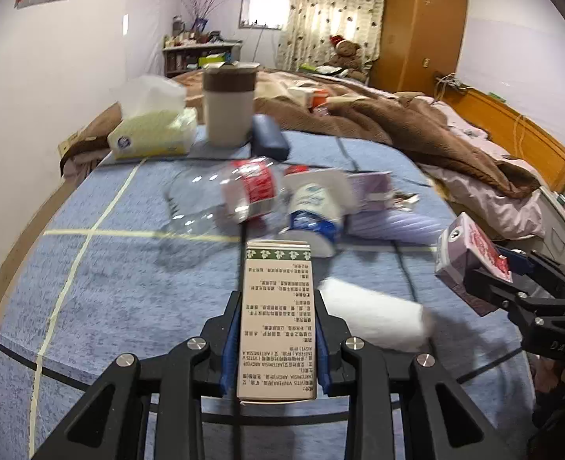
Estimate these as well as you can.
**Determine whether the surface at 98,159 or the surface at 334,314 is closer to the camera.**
The surface at 334,314.

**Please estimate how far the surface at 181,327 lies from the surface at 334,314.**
11.0 cm.

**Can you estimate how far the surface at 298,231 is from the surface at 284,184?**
5.7 cm.

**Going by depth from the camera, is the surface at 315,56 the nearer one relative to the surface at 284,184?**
No.

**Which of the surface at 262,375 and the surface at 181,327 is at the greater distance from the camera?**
The surface at 181,327.

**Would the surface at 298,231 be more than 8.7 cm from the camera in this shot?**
Yes.

